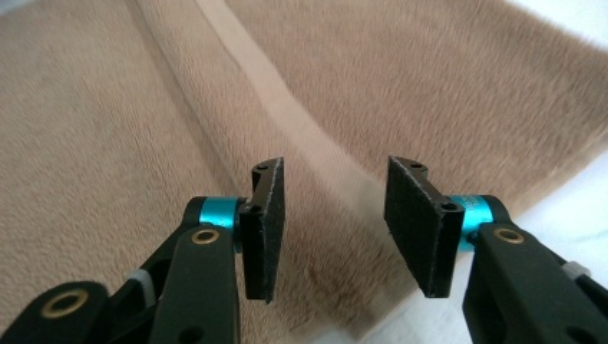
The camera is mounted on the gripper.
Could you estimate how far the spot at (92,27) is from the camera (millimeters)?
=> 244
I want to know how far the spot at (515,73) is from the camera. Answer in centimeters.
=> 16.6
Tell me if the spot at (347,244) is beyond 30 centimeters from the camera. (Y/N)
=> N.
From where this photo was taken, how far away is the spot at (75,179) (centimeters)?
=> 17.5
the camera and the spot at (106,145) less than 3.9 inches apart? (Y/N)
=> N.
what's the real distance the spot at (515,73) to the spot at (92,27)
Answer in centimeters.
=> 29.7
